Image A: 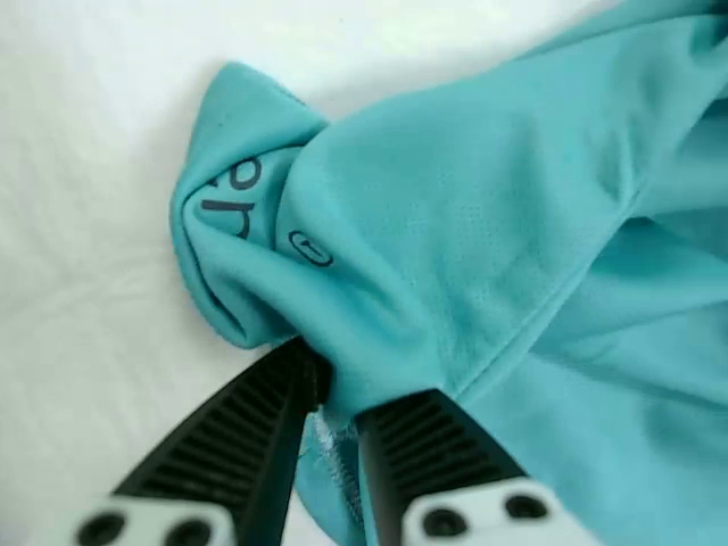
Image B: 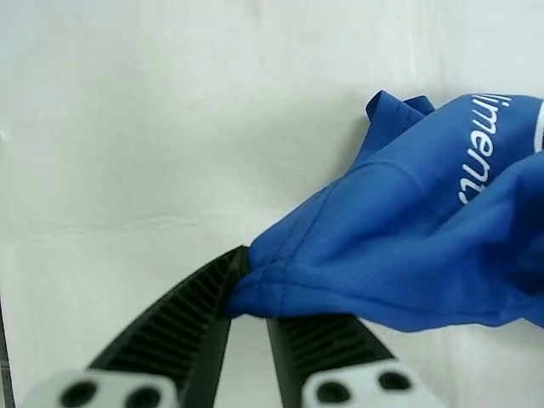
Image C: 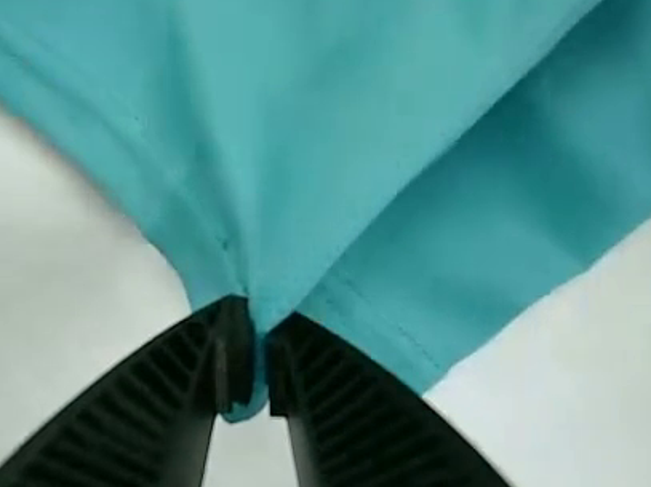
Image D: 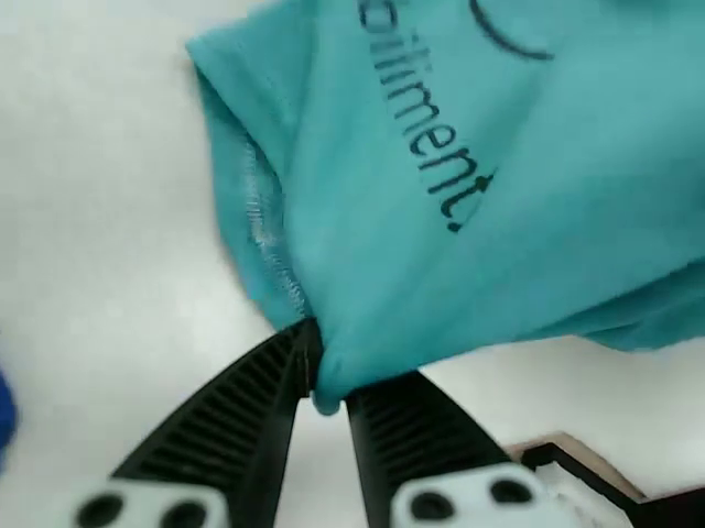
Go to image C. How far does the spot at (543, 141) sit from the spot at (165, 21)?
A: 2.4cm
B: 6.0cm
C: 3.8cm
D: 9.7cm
D
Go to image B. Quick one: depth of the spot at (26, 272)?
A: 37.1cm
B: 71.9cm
A
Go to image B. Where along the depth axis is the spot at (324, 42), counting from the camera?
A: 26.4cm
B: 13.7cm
A
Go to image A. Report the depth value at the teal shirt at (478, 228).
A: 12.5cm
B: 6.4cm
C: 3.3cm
A
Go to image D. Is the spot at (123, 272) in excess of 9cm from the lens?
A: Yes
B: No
A
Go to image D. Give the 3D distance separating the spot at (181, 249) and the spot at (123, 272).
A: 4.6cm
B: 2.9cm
B
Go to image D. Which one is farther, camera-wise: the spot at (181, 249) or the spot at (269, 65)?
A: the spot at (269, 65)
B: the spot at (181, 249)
B
